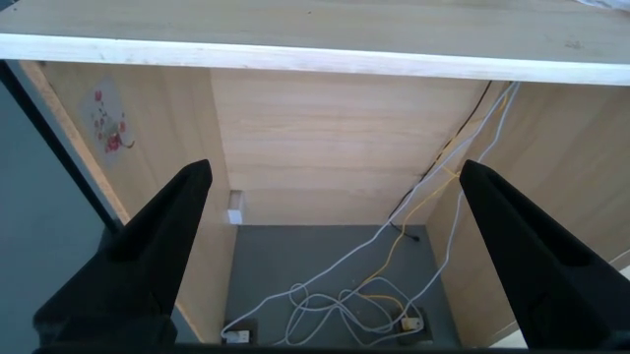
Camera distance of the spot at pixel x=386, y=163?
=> About 43.5 inches.
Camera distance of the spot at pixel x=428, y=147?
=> About 41.5 inches.
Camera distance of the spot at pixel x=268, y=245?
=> About 50.2 inches.
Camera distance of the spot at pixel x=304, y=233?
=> About 52.0 inches.
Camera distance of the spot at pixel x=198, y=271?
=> About 30.8 inches.
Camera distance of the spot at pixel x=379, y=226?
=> About 53.7 inches.
